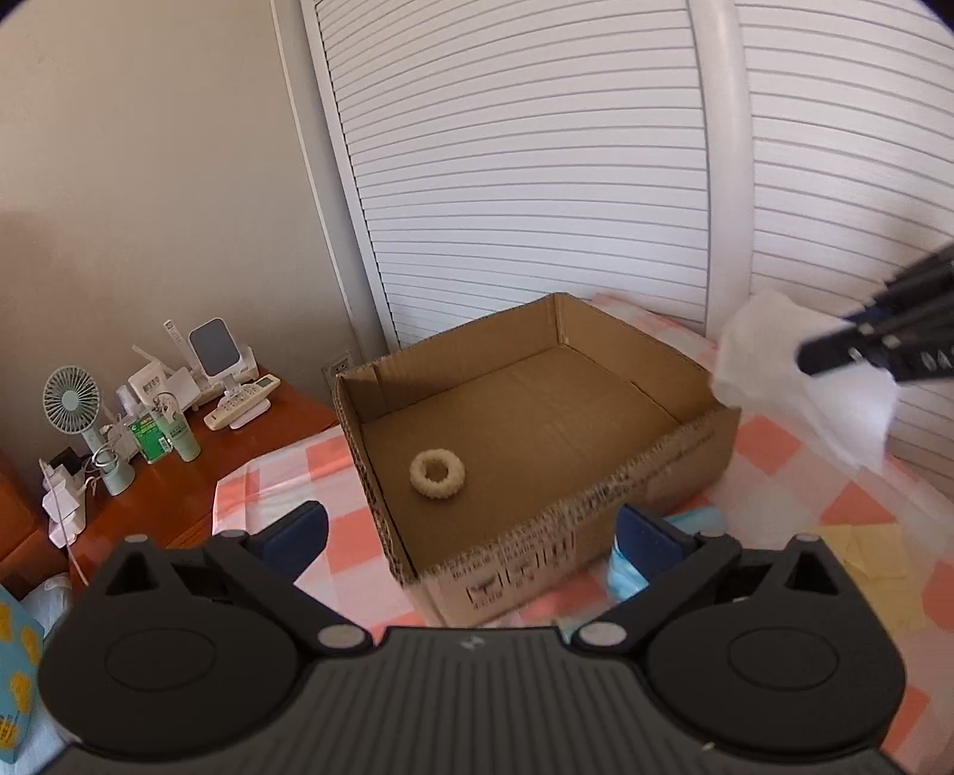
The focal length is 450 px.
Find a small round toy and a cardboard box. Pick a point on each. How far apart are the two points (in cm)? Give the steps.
Small round toy: pixel (435, 469), depth ≈ 34.4 cm
Cardboard box: pixel (571, 415), depth ≈ 38.5 cm
Difference in the image plane ≈ 12.2 cm
Depth difference = 38.5 - 34.4 = 4.1 cm
Distance = √(difference in the image plane² + depth difference²) = √(12.2² + 4.1²) = 12.9 cm
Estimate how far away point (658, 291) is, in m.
0.543
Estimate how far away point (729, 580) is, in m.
0.079
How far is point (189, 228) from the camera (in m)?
0.679
